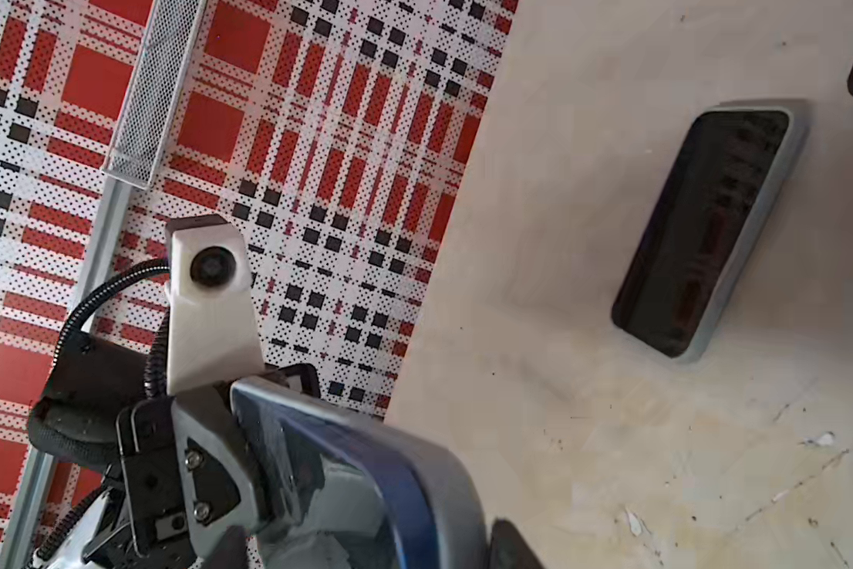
the phone at (x=743, y=144) grasp width - 3 in.
camera range to the phone at (x=743, y=144) - 12 in.
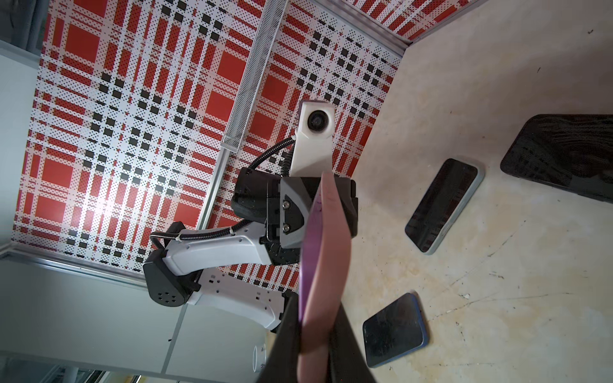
camera range to the phone at (x=458, y=178) - 13 in.
